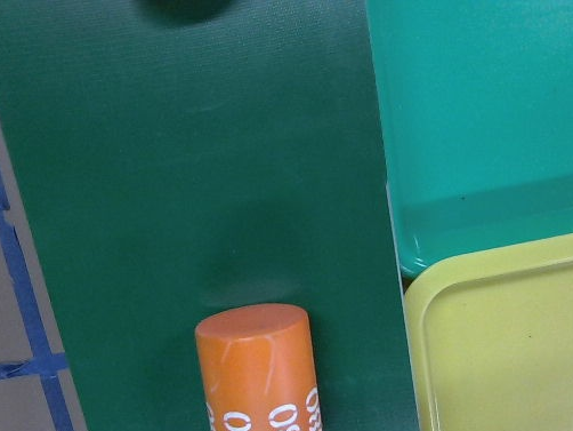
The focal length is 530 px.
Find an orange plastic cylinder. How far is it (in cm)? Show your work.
Location: (255, 348)
Edge pixels: (210, 424), (319, 408)
Size in pixels = √((319 - 210)² + (424 - 408)²) = 110 px
Actual size ≈ 4.3 cm
Depth = focal length × actual size / size in pixels = 530 × 4.3 / 110 = 20.7 cm
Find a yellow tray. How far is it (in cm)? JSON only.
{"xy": [529, 334], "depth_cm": 31.8}
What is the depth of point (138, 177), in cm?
21.5
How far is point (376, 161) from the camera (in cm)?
22.2
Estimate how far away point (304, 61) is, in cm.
21.1
